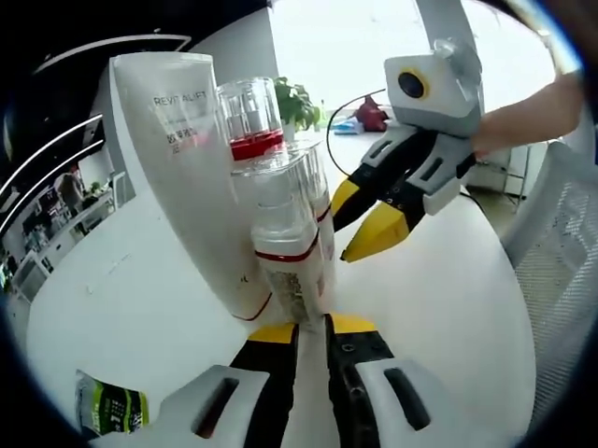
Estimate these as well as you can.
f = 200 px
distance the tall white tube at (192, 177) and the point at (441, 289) 19.6 centimetres
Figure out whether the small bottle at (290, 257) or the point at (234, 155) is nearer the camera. the small bottle at (290, 257)
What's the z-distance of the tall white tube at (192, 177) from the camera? 7.0 centimetres
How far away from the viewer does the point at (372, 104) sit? 91.2 centimetres
